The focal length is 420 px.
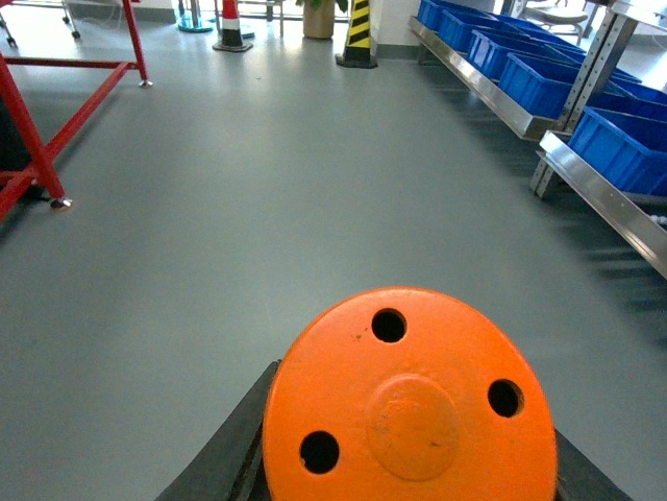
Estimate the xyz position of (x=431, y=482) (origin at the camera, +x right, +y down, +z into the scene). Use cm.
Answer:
(1.4, 3.4, 6.2)

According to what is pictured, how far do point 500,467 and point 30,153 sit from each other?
192.1 cm

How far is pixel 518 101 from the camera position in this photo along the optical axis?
1.977 meters

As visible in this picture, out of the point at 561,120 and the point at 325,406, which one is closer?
the point at 325,406

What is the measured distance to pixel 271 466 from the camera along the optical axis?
65 mm

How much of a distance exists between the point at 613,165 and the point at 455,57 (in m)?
1.429

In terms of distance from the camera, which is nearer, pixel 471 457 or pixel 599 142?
pixel 471 457

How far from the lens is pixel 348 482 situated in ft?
0.205

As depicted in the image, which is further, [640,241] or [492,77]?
[492,77]

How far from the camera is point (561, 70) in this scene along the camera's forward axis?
215.9 cm

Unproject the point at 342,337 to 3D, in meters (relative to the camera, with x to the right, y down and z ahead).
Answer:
(0.000, 0.013, 0.068)

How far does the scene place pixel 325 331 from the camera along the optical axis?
6.9 cm

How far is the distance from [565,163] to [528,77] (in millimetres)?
528

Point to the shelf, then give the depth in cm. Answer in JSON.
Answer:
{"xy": [474, 88], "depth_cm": 228.2}

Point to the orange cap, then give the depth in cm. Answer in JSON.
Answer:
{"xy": [409, 401], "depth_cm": 6.5}

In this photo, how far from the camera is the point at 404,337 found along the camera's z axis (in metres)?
0.068

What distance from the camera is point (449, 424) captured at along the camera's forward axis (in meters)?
0.065

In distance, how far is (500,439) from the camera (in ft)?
0.214

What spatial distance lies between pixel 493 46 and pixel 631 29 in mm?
757
